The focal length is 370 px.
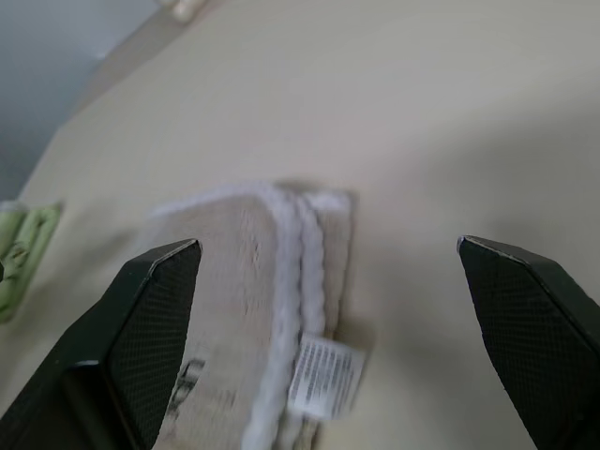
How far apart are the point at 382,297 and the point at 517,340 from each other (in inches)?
2.78

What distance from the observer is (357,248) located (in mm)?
161

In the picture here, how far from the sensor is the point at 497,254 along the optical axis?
83 millimetres

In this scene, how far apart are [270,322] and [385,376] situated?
0.183ft

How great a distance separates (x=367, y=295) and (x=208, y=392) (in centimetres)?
8.4

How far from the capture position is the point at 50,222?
0.458 meters

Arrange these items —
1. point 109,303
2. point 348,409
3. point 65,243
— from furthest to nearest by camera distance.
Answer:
point 65,243
point 348,409
point 109,303

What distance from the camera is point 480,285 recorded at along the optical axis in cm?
9.0

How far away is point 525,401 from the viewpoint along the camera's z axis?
0.236ft

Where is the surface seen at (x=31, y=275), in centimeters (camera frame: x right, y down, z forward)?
(-30.8, 5.9, 42.5)

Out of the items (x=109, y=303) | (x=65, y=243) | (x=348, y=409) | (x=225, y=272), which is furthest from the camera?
(x=65, y=243)

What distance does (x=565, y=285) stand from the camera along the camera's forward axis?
0.221ft

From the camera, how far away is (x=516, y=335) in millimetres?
75

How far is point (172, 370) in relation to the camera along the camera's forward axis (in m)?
0.079

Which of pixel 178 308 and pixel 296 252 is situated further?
pixel 296 252

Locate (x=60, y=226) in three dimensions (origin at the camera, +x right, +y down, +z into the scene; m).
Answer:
(-0.288, 0.003, 0.448)

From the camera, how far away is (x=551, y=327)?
6.5 cm

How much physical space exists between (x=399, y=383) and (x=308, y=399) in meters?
0.037

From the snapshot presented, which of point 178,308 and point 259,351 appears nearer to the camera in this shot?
point 178,308

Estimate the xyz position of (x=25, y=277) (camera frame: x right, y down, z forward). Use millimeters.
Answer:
(-311, 62, 420)

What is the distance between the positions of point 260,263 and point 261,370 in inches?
1.99

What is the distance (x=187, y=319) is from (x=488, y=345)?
0.233 ft
